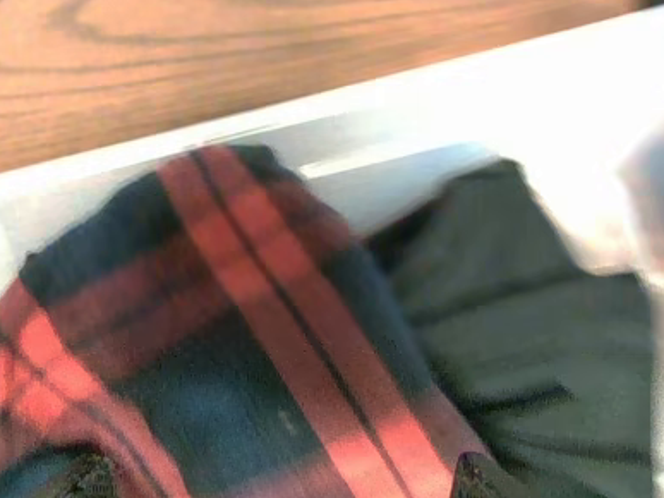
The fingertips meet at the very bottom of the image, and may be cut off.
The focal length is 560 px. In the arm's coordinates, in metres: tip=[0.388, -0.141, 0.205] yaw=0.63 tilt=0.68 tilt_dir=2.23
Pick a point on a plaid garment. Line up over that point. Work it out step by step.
Plaid garment: at (266, 371)
Where the gripper would land: (270, 452)
Gap right in the picture ≈ -0.002 m
Gap up in the picture ≈ 0.025 m
Picture right, in the arm's axes = (cos(yaw), sin(yaw)) = (cos(0.63), sin(0.63)) = (0.808, 0.589)
Picture up, in the arm's axes = (-sin(yaw), cos(yaw)) = (-0.589, 0.808)
Move = gap right × picture right + gap up × picture up = -0.002 × (0.808, 0.589) + 0.025 × (-0.589, 0.808) = (-0.016, 0.019) m
New position = tip + move = (0.388, -0.141) + (-0.016, 0.019) = (0.372, -0.122) m
Length of the move = √((-0.016)² + 0.019²) = 0.025 m
Lined up to begin with (within 0.02 m)? 0.025 ≥ 0.02, so no
